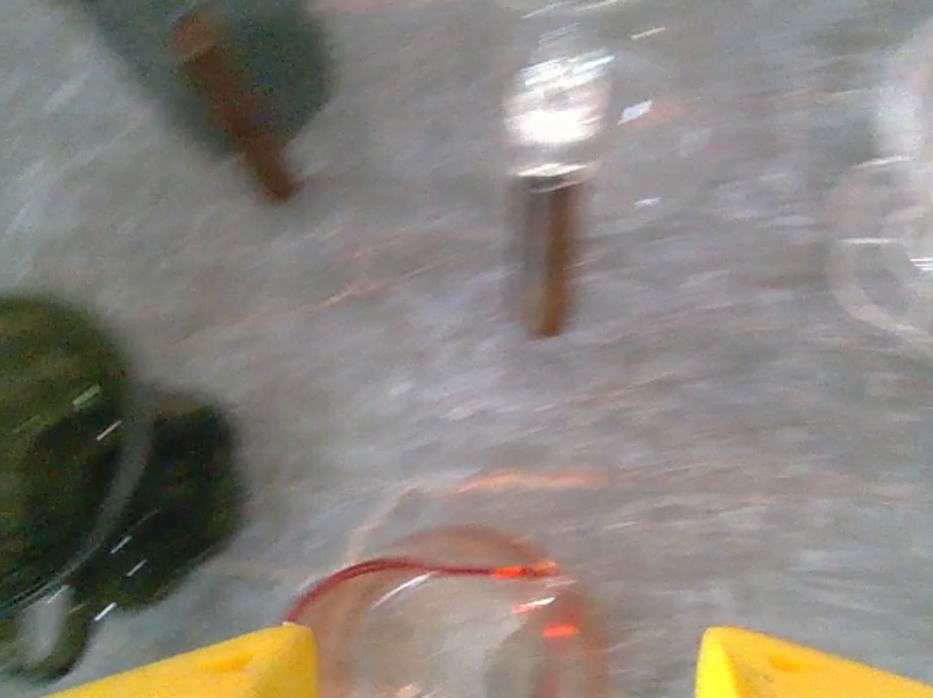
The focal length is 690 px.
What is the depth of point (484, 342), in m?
0.289
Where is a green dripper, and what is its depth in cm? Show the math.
Position in the image: (23, 452)
Edge pixels: (89, 318), (89, 640)
Size in the image = 640 - 318 = 322 px
Actual size ~ 10.4 cm
Distance = focal length * actual size / size in the image = 690 * 10.4 / 322 = 22.3 cm
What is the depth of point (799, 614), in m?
0.243
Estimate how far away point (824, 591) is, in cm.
24.4
